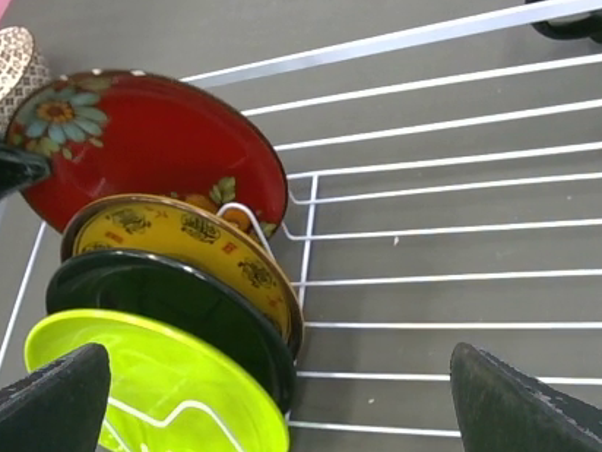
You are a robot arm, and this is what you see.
Compute the depth of the surface at x=254, y=297 in camera coordinates. Roughly is fine.
12 in.

Please identify which of the surface at x=401, y=133 and the surface at x=25, y=209 is nearest the camera.
The surface at x=401, y=133.

What is the true 3D distance from the surface at x=180, y=25 to the surface at x=401, y=133? Roughly is fine.
11 in.

